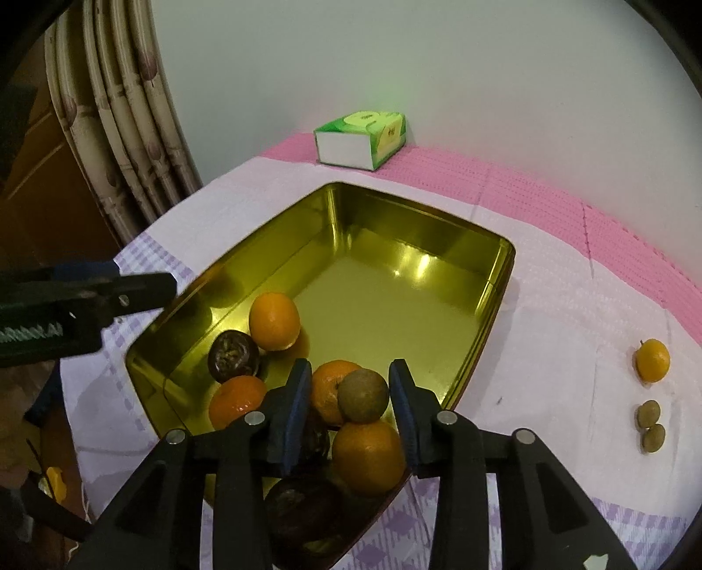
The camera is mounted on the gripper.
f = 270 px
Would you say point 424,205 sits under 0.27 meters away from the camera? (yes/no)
Yes.
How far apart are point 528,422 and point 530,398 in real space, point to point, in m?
0.018 meters.
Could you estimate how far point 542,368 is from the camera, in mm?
153 millimeters.
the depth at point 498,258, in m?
0.181 meters.
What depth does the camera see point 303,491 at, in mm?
104 millimeters.
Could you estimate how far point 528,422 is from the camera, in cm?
13.2 centimeters.
